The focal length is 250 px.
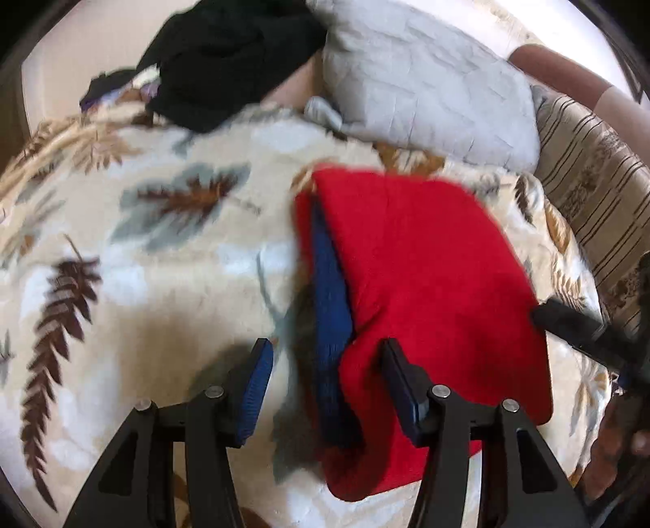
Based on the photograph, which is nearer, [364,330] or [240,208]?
[364,330]

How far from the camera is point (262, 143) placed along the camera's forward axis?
28.8 centimetres

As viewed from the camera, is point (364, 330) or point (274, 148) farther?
point (274, 148)

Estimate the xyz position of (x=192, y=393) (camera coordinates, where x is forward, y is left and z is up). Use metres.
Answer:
(0.121, 0.078, -0.067)

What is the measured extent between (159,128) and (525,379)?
1.746 ft

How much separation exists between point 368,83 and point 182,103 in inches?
11.55

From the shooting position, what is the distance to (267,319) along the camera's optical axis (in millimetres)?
161

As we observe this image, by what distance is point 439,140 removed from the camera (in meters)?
0.33

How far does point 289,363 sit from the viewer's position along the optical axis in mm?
148

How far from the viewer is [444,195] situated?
0.23 m

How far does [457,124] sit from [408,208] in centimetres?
29.0

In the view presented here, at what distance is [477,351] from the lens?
5.33 inches

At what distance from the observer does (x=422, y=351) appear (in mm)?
129

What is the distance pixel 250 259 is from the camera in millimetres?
183

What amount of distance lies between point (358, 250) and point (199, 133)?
311 millimetres

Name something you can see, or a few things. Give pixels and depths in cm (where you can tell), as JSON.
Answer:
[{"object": "pale quilted pillow", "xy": [427, 81], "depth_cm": 28.6}, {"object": "blue band", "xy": [331, 284]}, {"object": "red garment", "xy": [423, 260], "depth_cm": 16.3}, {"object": "leaf-patterned blanket", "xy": [163, 251], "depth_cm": 16.8}, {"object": "striped cushion", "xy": [589, 195]}]

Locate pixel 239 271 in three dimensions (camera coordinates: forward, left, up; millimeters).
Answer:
(175, 62, 6)

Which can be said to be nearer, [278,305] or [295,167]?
[278,305]
